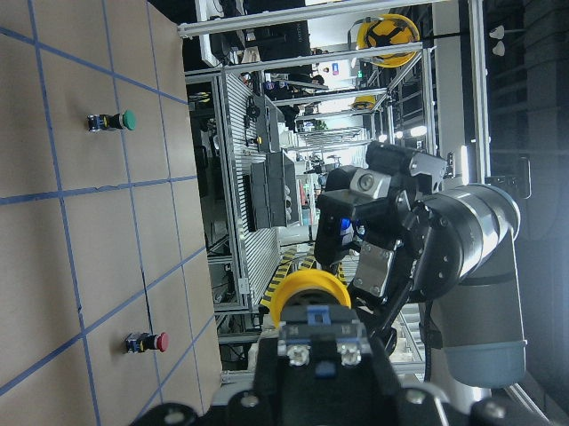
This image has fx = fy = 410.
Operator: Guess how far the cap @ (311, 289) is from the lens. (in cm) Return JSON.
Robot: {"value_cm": 18.6}
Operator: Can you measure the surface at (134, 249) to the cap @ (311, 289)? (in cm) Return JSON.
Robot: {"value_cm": 80.8}
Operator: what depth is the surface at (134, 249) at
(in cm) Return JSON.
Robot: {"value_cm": 91.4}
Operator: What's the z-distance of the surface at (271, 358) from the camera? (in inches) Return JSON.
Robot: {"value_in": 5.0}
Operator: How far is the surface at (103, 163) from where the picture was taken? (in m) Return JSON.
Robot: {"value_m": 0.819}
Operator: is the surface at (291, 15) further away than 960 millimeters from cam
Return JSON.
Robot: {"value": true}
